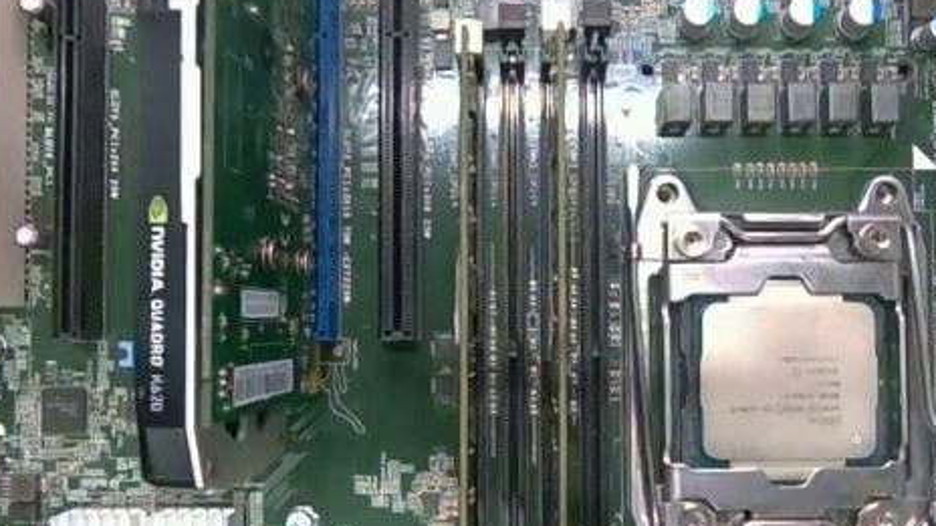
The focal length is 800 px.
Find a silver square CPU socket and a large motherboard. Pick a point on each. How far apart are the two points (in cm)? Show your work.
Silver square CPU socket: pixel (787, 379), depth ≈ 19.5 cm
Large motherboard: pixel (345, 500), depth ≈ 20.2 cm
Difference across the image ≈ 11.4 cm
Depth difference = 20.2 - 19.5 = 0.7 cm
Distance = √(difference across the image² + depth difference²) = √(11.4² + 0.7²) = 11.4 cm
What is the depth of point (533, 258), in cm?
20.2
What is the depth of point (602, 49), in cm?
19.2
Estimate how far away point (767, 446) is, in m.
0.195
